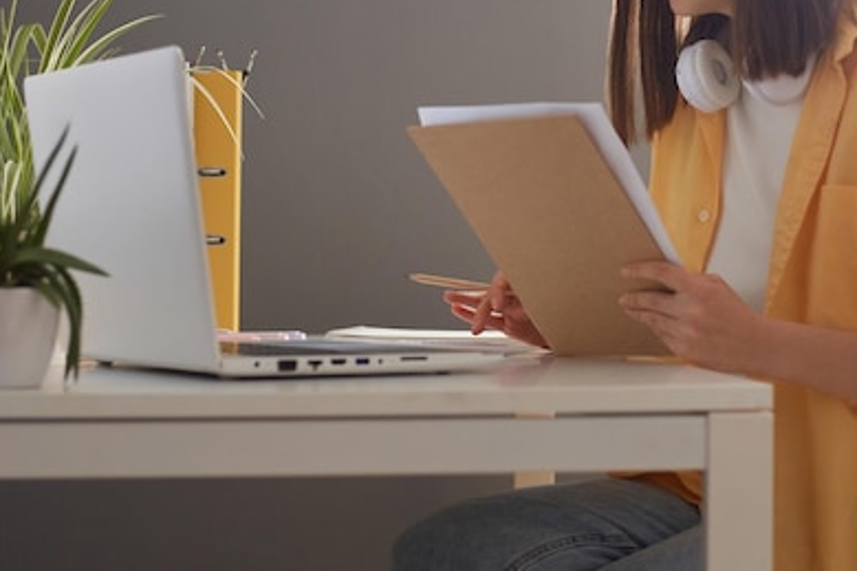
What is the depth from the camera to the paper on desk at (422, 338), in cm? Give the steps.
Edges: (327, 333), (544, 349)
Actual size across the line of sight ≈ 24.6 cm
Size in pixels = √((544 - 327)² + (349 - 333)²) = 218 px
Focal length ≈ 1840 px
Depth = focal length · actual size / size in pixels = 1840 · 24.6 / 218 = 207.6 cm
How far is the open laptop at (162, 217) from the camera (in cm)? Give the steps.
Edges: (25, 83), (500, 361)
Actual size across the line of sight ≈ 43.1 cm
Size in pixels = √((500 - 25)² + (361 - 83)²) = 550 px
Depth = focal length · actual size / size in pixels = 1840 · 43.1 / 550 = 144.2 cm
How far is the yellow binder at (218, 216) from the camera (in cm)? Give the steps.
Edges: (216, 68), (231, 332)
Actual size across the line of sight ≈ 30.0 cm
Size in pixels = √((231 - 216)² + (332 - 68)²) = 264 px
Depth = focal length · actual size / size in pixels = 1840 · 30.0 / 264 = 209.1 cm
